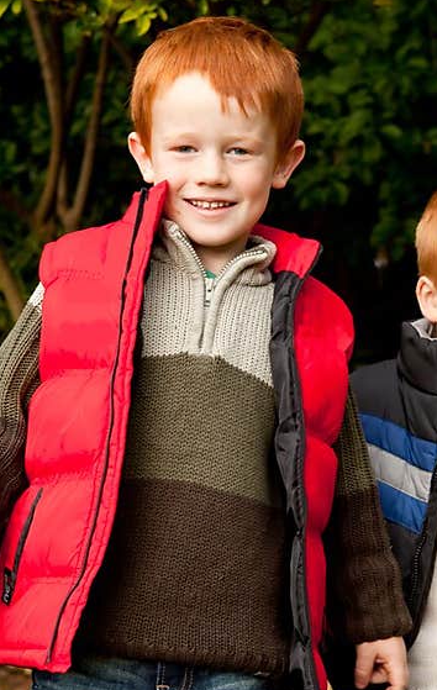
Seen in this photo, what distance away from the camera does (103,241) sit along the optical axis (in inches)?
103

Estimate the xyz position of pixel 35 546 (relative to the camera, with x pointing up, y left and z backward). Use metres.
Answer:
(-0.29, 0.26, -2.51)

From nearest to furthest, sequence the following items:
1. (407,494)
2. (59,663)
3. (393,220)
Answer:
(59,663), (407,494), (393,220)

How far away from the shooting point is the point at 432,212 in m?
2.92

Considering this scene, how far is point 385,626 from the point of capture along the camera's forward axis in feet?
8.83

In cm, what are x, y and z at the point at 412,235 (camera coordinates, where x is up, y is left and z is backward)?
(40, -71, -632)

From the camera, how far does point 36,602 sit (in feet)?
8.14

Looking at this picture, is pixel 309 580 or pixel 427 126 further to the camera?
pixel 427 126

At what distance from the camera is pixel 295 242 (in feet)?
8.96

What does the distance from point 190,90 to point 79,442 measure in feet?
1.79

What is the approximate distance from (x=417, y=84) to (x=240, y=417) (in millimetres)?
3832

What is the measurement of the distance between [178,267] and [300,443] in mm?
329

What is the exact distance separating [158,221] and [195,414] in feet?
0.97

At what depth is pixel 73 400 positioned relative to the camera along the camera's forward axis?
2530mm

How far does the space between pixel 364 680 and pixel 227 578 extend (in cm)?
36

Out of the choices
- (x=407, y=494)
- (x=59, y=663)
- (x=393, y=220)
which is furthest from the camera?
(x=393, y=220)

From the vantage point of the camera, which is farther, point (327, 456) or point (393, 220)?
point (393, 220)

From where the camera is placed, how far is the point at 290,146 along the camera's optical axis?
8.88ft

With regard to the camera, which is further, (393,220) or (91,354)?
(393,220)

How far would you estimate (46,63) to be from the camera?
5553 mm

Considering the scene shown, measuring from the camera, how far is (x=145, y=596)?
8.20 ft

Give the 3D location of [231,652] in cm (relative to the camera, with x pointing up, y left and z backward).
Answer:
(-45, -2, -251)

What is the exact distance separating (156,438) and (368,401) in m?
0.52
